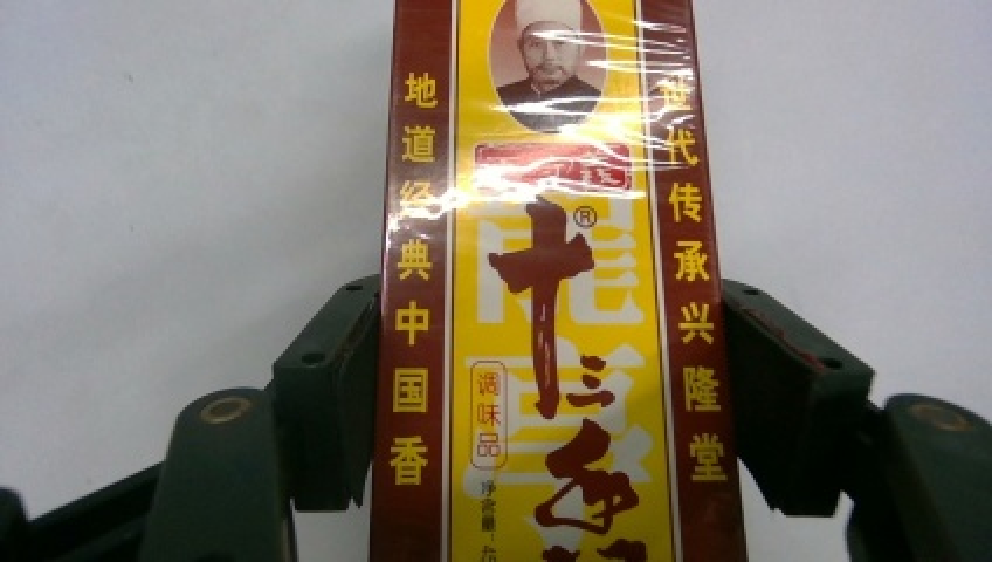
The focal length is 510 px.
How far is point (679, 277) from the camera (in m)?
0.078
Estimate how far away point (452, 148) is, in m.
0.083
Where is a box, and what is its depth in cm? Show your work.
Position in the image: (555, 457)
Opposite edges: (384, 281), (719, 281)
Span in the image = 719 - 384 = 335 px
Real span: about 5.2 cm
Depth = focal length * real span / span in the image = 510 * 5.2 / 335 = 7.9 cm
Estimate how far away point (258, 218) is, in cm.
13.4
